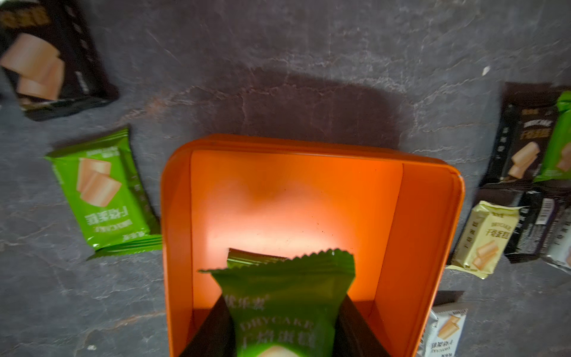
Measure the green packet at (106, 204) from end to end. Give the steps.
Real size ≈ 7.9 cm
Edge pixels: (86, 142), (122, 254)
Size in the image = √((122 - 86)² + (254 - 142)²) = 118 px
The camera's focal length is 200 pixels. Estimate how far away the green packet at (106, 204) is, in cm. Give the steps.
Distance = focal length × real size / size in the image = 200 × 7.9 / 118 = 13.4 cm
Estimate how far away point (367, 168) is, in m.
0.178
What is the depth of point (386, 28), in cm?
15.4
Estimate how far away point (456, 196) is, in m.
0.131
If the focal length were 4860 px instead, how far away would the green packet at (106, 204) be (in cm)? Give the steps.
Distance = focal length × real size / size in the image = 4860 × 7.9 / 118 = 325.4 cm
